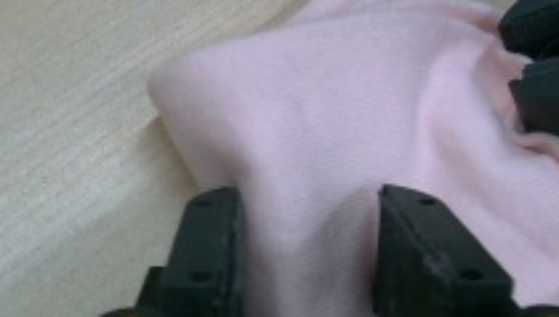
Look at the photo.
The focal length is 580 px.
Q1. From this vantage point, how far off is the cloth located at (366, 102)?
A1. 102 millimetres.

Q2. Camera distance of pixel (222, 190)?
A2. 89 millimetres.

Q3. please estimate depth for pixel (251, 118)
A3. 91 millimetres.

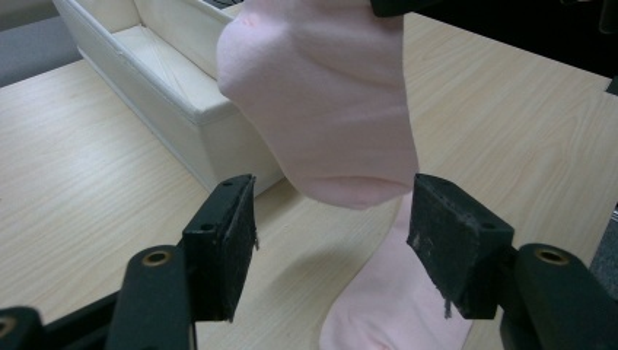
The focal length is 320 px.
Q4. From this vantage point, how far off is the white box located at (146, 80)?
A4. 244 millimetres.

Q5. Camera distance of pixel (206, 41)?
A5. 356 millimetres.

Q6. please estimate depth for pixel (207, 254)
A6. 67 millimetres.

